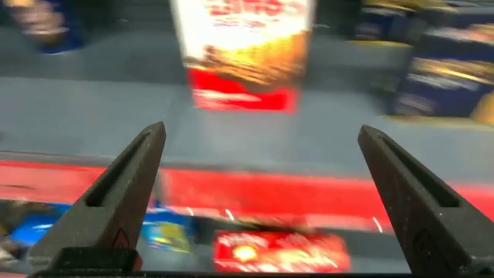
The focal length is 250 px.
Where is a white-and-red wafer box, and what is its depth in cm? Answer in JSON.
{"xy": [243, 50], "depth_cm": 22.4}
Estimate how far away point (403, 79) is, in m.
0.230
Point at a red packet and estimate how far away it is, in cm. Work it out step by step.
Position in the image: (282, 251)
Edge pixels: (212, 252), (346, 252)
Size in the image = 346 - 212 = 134 px
Actual size ≈ 24.6 cm
Distance from the camera = focal length * actual size / size in the image = 250 * 24.6 / 134 = 45.9 cm
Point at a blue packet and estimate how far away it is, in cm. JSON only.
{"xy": [167, 231], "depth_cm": 50.8}
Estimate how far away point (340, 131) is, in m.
0.251
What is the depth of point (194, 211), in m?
0.229
